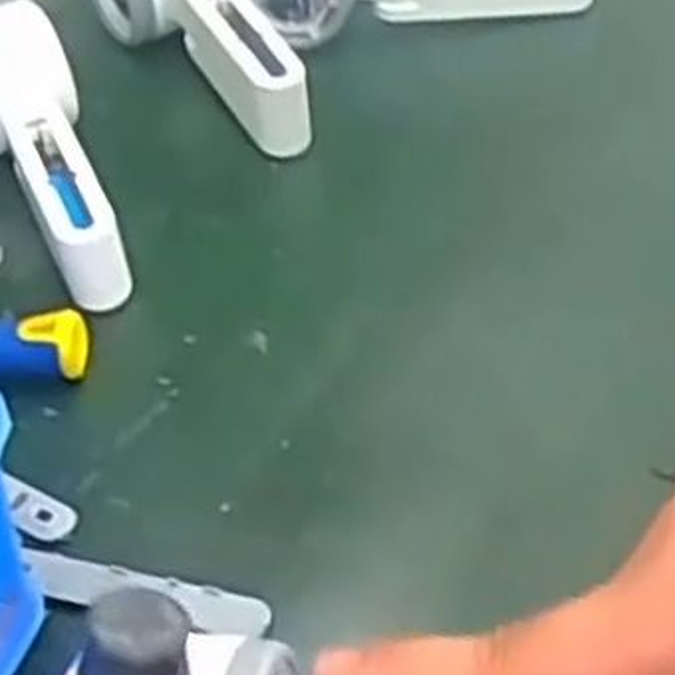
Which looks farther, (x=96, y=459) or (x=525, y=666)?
(x=96, y=459)

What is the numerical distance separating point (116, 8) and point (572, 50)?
0.219m

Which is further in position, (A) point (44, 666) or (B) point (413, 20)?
(B) point (413, 20)

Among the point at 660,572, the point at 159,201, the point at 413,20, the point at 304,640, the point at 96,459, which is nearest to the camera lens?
the point at 660,572

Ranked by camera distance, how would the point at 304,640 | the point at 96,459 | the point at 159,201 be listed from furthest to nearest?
the point at 159,201, the point at 96,459, the point at 304,640

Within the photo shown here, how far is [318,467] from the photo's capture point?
1.553 ft

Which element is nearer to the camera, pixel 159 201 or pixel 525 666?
pixel 525 666

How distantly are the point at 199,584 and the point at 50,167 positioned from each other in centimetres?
19.5

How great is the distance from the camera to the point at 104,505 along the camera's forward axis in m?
0.468

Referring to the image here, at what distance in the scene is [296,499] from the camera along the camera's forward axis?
0.462 metres

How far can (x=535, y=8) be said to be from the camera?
2.171 feet

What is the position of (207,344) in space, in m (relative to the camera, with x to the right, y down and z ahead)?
(-0.048, 0.003, 0.524)

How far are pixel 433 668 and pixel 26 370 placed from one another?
24.0cm

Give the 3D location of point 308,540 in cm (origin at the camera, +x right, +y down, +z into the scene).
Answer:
(-0.9, 6.4, 44.3)

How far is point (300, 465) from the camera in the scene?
1.563ft

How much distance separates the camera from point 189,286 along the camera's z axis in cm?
55.3

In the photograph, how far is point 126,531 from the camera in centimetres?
45.8

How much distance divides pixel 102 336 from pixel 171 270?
0.047m

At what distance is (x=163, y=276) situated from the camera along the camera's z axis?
0.557 meters

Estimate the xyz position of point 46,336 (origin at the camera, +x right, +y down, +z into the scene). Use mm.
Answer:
(-104, 0, 504)

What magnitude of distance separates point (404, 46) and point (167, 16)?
0.110 m

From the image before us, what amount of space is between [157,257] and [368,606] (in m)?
0.203

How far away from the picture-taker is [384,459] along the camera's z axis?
0.474m
